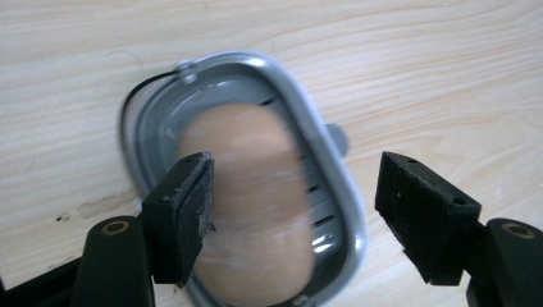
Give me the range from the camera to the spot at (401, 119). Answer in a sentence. From the viewpoint of this photo, the spot at (401, 119) is 21.2 cm away.
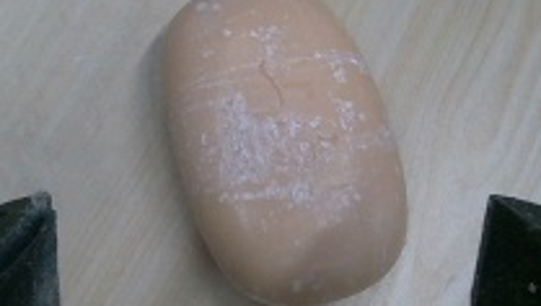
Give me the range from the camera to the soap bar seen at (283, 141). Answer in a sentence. From the viewpoint of this photo, the soap bar seen at (283, 141) is 14.2 cm away.
